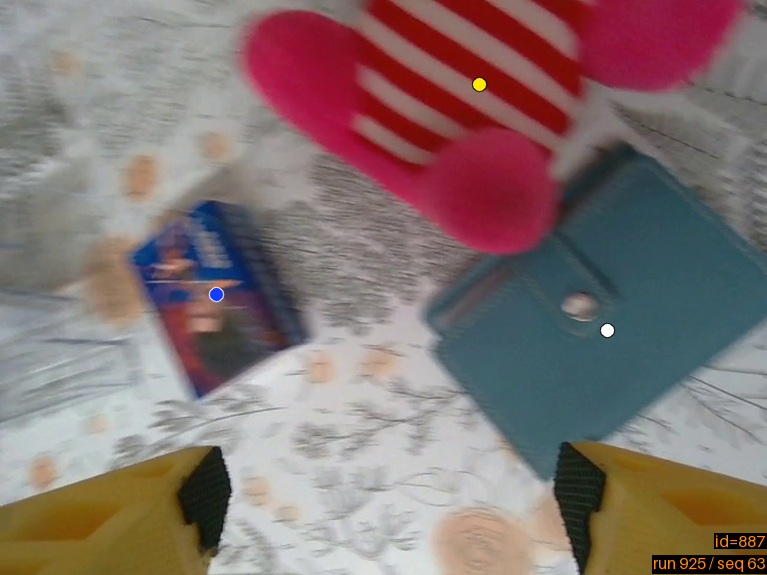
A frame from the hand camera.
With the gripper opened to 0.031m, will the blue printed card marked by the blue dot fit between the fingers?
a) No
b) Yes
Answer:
a) No
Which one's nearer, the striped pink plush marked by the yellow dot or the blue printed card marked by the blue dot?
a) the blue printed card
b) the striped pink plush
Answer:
b) the striped pink plush
